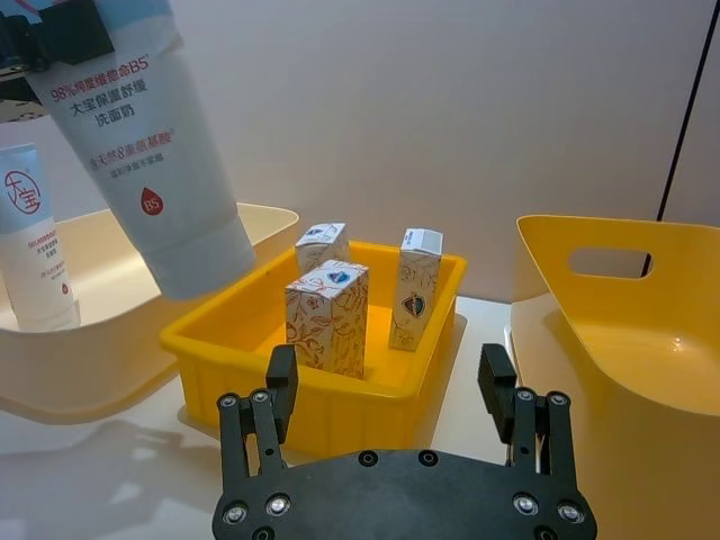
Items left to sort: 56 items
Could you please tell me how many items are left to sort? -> 56 items
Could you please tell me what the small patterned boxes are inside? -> The small patterned boxes are in a yellow rectangular bin.
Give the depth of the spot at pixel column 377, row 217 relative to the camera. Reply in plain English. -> 54.0 centimetres.
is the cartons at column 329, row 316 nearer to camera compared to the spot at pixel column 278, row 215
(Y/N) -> Y.
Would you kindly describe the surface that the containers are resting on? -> The containers are resting on a plain white surface in front of a pale wall.
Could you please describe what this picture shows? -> A black gripper faces a yellow bin holding three small patterned boxes, with a cream container and a white tube on the left, another yellow container on the right, and a second white tube held up at the upper left.
